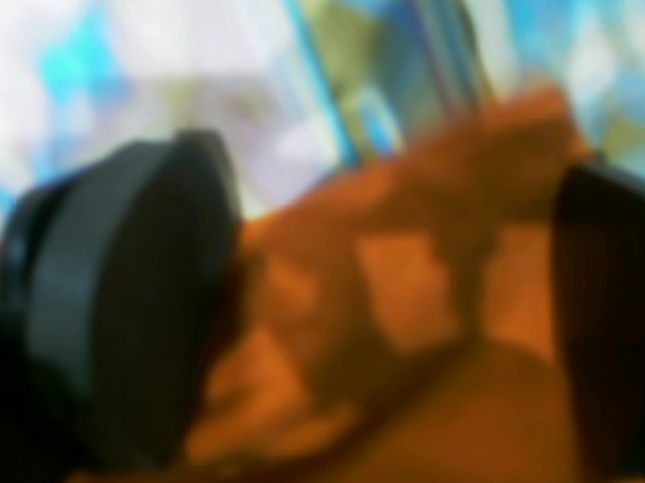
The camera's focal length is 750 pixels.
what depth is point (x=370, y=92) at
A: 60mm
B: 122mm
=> B: 122mm
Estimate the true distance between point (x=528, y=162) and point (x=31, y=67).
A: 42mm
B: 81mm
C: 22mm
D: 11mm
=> B: 81mm
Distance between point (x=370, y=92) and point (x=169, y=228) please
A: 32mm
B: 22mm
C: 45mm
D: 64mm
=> C: 45mm
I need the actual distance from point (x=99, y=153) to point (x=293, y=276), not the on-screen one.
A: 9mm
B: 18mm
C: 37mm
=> C: 37mm
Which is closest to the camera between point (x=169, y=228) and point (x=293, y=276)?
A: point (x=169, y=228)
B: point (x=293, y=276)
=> A: point (x=169, y=228)
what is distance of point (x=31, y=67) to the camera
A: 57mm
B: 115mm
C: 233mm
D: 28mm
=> B: 115mm
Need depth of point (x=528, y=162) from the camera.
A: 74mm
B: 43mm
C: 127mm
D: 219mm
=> C: 127mm
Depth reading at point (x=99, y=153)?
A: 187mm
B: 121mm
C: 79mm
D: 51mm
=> B: 121mm
